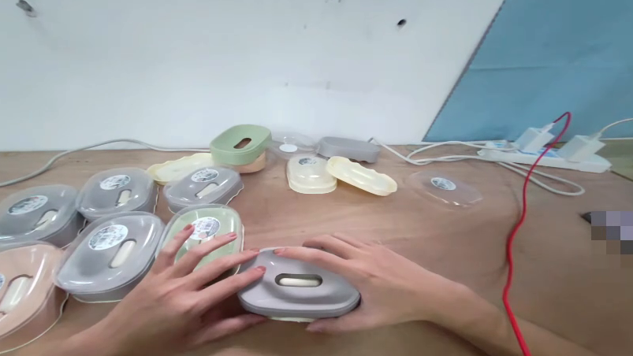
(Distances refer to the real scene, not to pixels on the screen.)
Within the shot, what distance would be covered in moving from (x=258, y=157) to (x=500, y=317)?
41.7 cm

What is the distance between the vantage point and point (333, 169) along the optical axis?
0.444m

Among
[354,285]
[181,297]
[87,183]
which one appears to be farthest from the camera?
[87,183]

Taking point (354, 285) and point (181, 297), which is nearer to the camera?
point (181, 297)

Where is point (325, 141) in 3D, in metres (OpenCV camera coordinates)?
(0.017, -0.102, 0.540)

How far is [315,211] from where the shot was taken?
0.407 m

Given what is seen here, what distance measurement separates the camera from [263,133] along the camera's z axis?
489mm

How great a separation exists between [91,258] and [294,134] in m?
0.451

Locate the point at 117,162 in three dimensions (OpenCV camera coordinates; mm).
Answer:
(-415, -45, 488)

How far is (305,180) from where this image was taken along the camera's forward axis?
46.5 cm

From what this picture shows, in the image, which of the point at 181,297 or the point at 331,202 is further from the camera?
the point at 331,202

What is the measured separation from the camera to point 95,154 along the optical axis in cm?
50.8

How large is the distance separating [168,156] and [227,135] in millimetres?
155

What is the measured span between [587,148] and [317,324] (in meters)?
0.720

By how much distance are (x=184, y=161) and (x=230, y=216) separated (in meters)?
0.262

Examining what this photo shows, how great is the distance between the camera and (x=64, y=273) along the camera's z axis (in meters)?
0.239

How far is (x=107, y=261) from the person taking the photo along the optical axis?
0.891ft

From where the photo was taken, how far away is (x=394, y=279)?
0.235 m

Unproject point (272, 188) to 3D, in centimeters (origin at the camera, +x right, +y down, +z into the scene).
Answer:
(-8.0, 2.6, 45.1)

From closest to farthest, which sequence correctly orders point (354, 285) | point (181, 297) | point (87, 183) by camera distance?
point (181, 297)
point (354, 285)
point (87, 183)

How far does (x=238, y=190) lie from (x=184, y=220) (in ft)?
0.433

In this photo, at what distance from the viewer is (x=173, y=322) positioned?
0.606 ft
